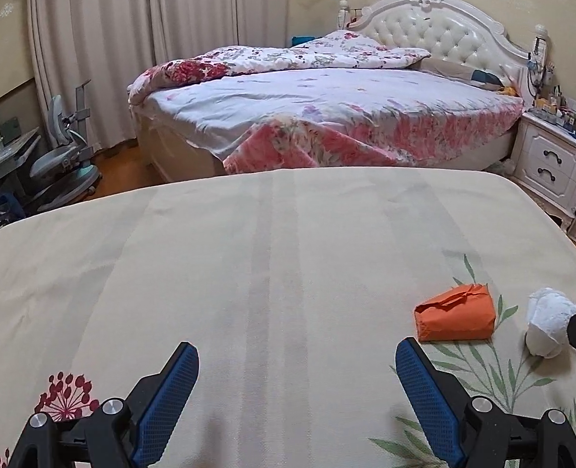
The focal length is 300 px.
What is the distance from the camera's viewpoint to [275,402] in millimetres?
123

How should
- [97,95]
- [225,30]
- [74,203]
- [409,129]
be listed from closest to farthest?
[409,129]
[74,203]
[97,95]
[225,30]

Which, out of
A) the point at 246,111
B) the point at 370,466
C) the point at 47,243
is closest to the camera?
the point at 370,466

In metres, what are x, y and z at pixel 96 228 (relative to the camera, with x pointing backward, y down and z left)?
(-0.249, -0.011, 0.191)

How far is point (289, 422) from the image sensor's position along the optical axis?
114 mm

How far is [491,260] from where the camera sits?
18.8 centimetres

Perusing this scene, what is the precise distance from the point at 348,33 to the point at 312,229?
2.553 m

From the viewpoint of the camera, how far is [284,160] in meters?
0.434

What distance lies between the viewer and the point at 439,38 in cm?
162.6

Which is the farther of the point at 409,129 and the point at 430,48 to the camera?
the point at 430,48

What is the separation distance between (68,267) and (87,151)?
2.077 metres

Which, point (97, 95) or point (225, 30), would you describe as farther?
point (225, 30)

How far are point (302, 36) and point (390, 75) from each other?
213.6 centimetres

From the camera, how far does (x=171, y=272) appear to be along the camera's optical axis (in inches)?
7.74

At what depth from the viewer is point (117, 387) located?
12.6 centimetres

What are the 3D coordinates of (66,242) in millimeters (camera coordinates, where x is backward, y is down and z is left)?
(-238, 1, 226)

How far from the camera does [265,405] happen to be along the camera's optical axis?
0.121 meters

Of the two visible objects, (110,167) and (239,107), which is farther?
(110,167)

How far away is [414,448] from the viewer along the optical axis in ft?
0.319

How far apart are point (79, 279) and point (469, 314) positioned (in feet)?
0.918

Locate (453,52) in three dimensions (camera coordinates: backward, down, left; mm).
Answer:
(-1594, -1378, -1177)

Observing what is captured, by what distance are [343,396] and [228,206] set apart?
0.186m

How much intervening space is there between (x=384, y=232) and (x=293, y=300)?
94 mm
